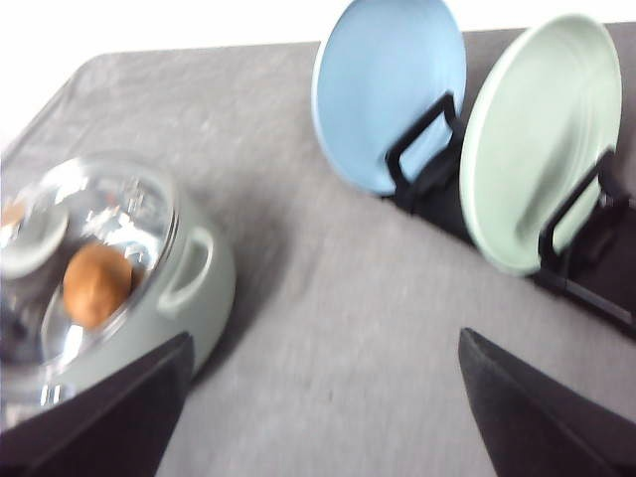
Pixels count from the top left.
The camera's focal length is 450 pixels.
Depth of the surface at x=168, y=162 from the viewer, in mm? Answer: 679
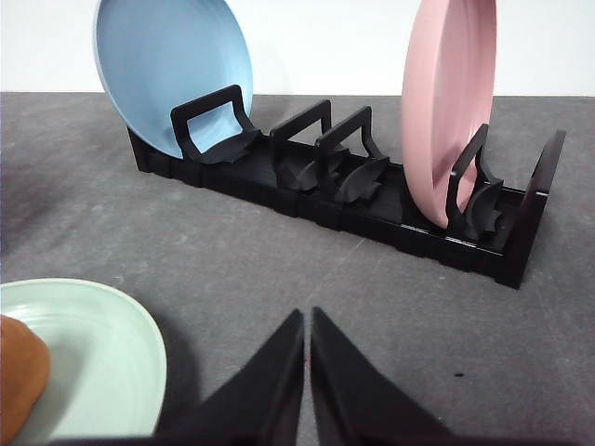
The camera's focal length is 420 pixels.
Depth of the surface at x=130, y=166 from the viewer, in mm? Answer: 487
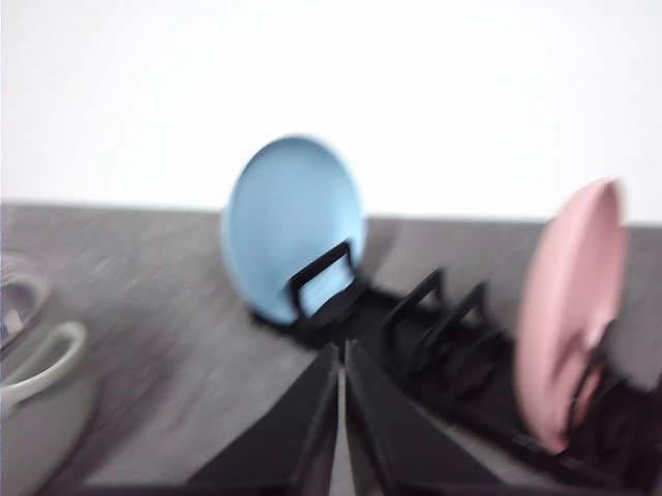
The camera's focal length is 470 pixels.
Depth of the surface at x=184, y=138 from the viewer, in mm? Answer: 789
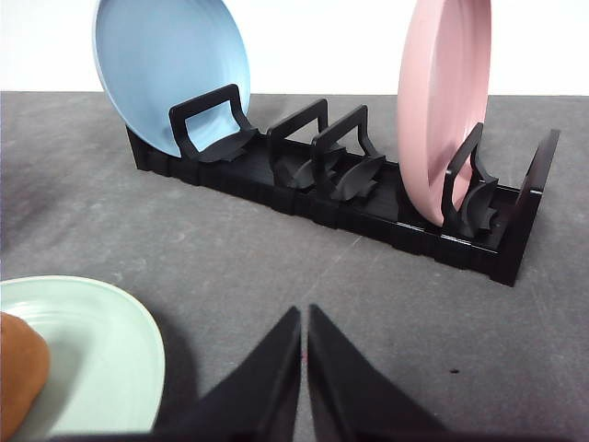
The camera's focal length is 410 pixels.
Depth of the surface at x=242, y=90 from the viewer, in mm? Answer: 517
